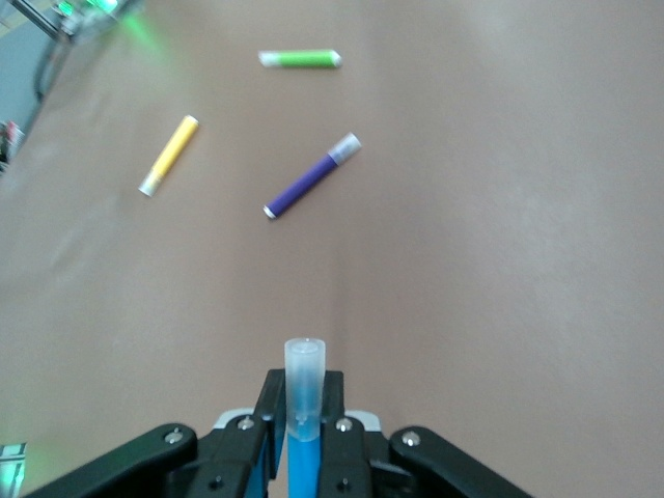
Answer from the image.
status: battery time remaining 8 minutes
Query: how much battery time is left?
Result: 8 minutes
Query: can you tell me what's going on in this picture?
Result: a black robot gripper is over a brownish surface with a few colorful marker-like sticks scattered on it.
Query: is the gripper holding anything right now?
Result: yeah, a blue tube-like thing with a clear frosted top
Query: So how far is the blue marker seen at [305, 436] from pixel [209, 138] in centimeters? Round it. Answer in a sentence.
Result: The blue marker seen at [305, 436] and pixel [209, 138] are 50 centimeters apart.
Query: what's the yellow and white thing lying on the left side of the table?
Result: looks like a marker or chalk stick
